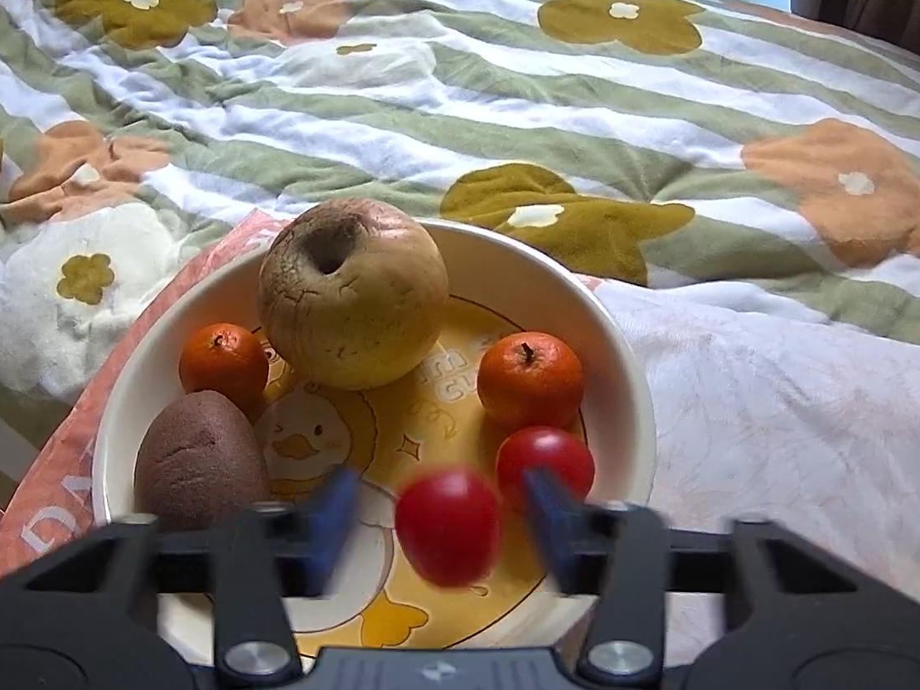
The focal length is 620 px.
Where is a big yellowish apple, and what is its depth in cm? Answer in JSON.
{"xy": [352, 280], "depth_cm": 20.6}
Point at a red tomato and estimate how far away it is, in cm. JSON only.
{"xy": [536, 445], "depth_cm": 19.8}
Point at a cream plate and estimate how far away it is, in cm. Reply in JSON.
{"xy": [426, 419], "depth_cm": 23.8}
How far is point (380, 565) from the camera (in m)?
0.201
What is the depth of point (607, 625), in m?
0.064
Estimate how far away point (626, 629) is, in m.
0.063
